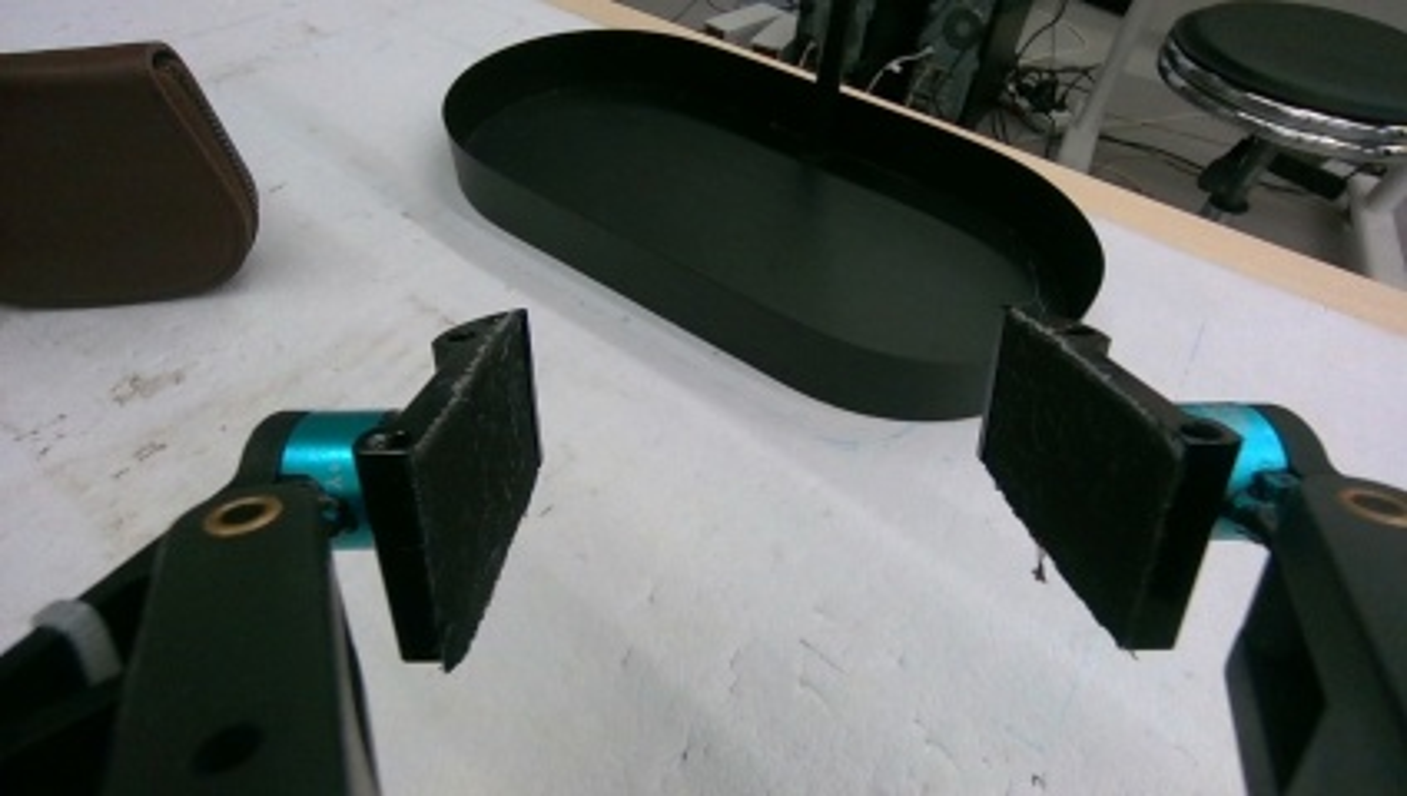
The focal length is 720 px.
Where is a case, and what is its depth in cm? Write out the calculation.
Location: (117, 174)
Opposite edges: (129, 44), (129, 303)
Apparent size = 303 - 44 = 259 px
Real size ≈ 9.1 cm
Depth = focal length × real size / apparent size = 720 × 9.1 / 259 = 25.3 cm
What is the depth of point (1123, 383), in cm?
8.5
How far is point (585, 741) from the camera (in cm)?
17.6
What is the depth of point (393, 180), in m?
0.332
